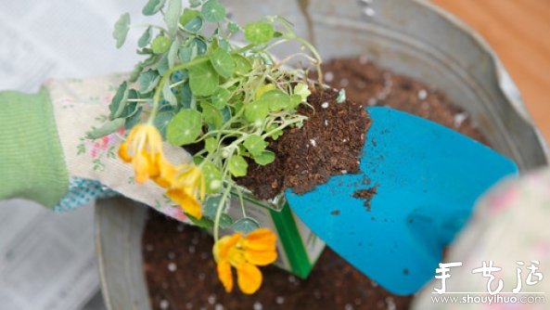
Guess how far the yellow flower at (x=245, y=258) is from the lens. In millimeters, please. 536 mm
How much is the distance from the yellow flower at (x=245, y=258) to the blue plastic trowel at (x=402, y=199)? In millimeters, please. 122 mm
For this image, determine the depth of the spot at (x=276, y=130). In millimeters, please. 585 mm
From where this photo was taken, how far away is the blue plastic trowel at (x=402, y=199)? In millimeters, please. 591 mm
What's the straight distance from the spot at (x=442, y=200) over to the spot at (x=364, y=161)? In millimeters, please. 63 mm
